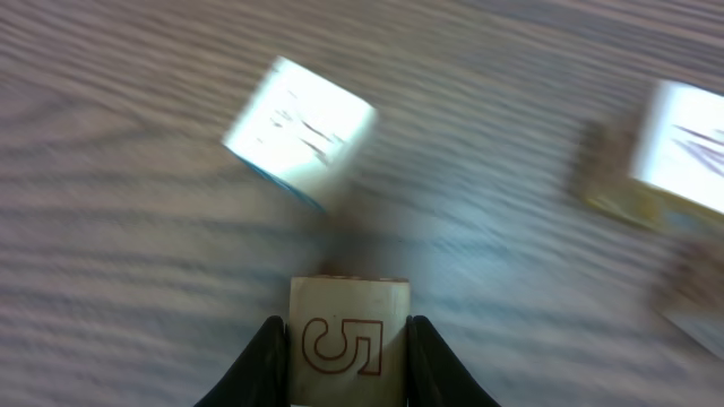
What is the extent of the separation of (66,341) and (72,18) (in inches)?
4.71

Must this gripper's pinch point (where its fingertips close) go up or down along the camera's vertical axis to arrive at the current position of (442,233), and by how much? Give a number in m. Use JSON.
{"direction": "up", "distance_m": 0.024}

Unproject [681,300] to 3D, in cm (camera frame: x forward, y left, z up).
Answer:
(11.6, -10.3, -3.1)

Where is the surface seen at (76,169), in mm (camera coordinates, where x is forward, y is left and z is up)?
(130, 101, 12)

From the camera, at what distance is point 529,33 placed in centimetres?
13.3

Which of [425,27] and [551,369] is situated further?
[425,27]

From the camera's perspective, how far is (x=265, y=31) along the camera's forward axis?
0.137 m

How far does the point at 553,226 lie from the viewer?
0.121 m

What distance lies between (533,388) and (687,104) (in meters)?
0.091

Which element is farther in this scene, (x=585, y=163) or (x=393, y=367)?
(x=585, y=163)

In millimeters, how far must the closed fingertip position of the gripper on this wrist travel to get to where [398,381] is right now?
15

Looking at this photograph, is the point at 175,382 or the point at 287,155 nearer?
the point at 287,155

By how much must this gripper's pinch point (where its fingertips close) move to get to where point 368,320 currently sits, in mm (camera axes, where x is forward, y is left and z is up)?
(-9, -2, 7)

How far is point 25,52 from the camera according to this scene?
138mm

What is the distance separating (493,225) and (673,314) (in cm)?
6.2

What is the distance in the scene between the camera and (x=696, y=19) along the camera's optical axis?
0.431 ft

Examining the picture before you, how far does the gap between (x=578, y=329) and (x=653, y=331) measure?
0.076ft

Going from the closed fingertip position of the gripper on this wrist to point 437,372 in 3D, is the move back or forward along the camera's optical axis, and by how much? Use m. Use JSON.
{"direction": "back", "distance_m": 0.028}

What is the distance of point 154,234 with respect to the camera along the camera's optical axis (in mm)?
125

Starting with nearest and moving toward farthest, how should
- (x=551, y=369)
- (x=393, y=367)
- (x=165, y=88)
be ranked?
(x=393, y=367), (x=551, y=369), (x=165, y=88)

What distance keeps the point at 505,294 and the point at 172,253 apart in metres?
0.111

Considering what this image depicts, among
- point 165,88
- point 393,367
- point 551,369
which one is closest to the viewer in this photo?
point 393,367

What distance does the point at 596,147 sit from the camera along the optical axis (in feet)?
0.401

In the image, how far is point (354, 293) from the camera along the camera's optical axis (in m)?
0.087

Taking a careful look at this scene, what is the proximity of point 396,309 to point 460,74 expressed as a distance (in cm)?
8.8

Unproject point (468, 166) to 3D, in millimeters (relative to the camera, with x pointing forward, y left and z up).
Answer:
(125, -38, 12)

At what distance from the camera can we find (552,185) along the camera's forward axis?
123 millimetres
